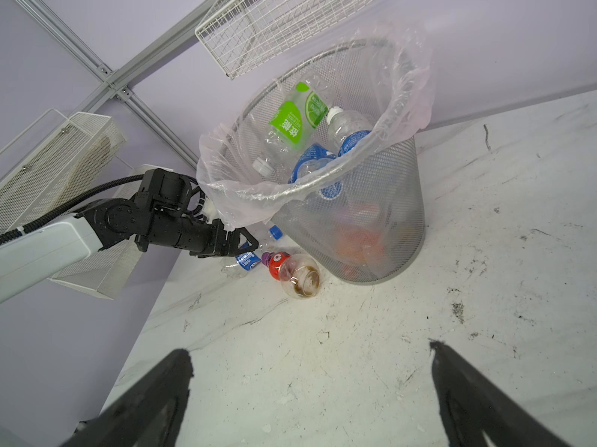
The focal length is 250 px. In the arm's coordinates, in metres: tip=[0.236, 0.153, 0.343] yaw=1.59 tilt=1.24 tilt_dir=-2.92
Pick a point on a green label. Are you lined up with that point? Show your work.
Green label: pixel (285, 121)
Where the gripper would land if it went straight down: (436, 422)
Error right in the picture: about -0.069 m
Error up in the picture: about 0.317 m
Picture right, in the arm's axes = (cos(yaw), sin(yaw)) = (cos(1.59), sin(1.59)) = (-0.019, 1.000)
Picture up, in the arm's axes = (-sin(yaw), cos(yaw)) = (-1.000, -0.019)
Move = error right * picture right + error up * picture up = -0.069 * (-0.019, 1.000) + 0.317 * (-1.000, -0.019) = (-0.316, -0.075) m
New position = tip + move = (0.236, 0.153) + (-0.316, -0.075) = (-0.080, 0.078) m
Distance to move = sqrt((-0.316)^2 + (-0.075)^2) = 0.325 m
Lined up (within 0.02 m)? 0.325 >= 0.02, so no
